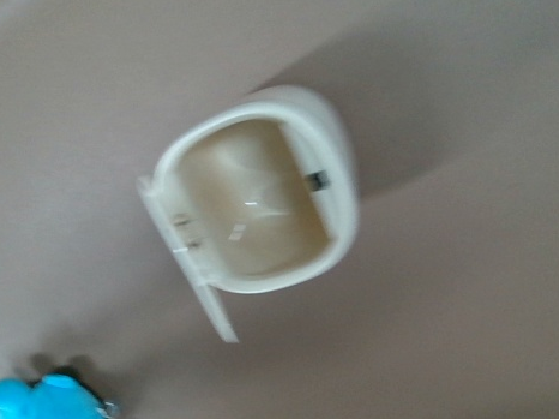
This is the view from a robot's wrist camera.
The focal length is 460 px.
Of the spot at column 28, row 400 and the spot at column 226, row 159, the spot at column 28, row 400 is higher.
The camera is 42 cm above the table.
